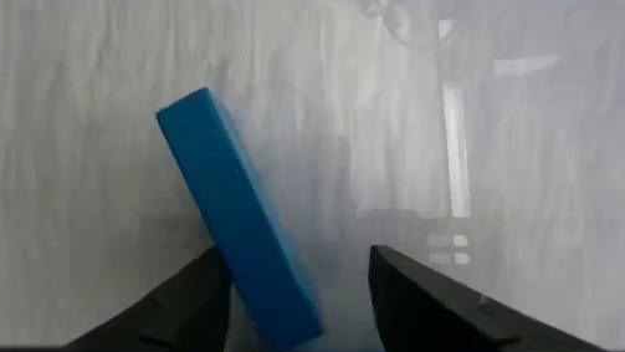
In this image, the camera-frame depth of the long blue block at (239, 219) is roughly 9 cm.
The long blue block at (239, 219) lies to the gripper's left.
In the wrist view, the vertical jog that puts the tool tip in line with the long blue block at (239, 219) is 2 cm up.
